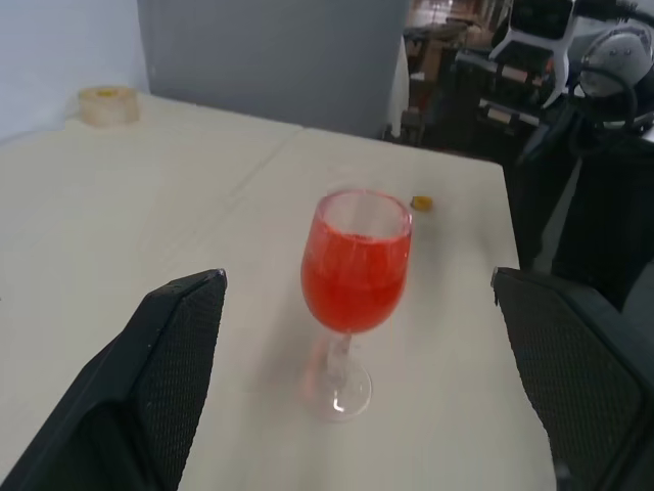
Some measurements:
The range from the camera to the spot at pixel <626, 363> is 6.0 cm.
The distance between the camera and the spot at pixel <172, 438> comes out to 7.0 cm.
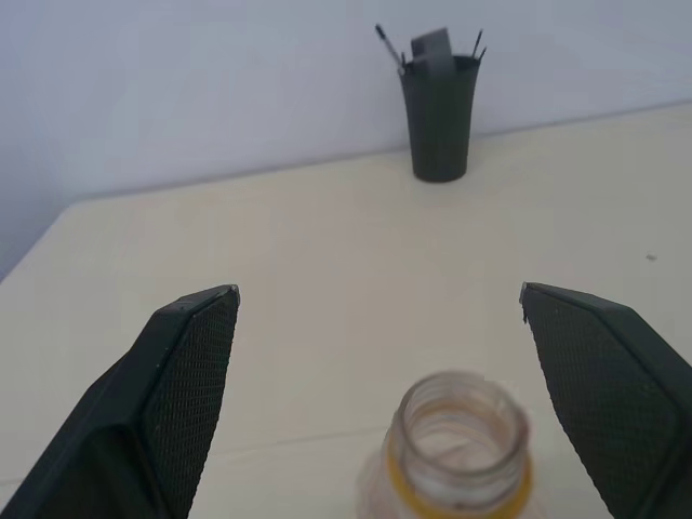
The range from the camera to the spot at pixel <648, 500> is 6.3 cm.
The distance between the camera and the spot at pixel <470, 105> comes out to 46.7 cm.
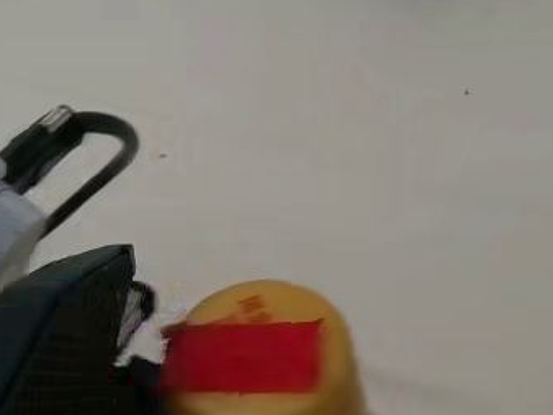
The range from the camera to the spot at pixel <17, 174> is 15.1 cm.
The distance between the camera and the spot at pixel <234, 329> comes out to 10.2 cm.
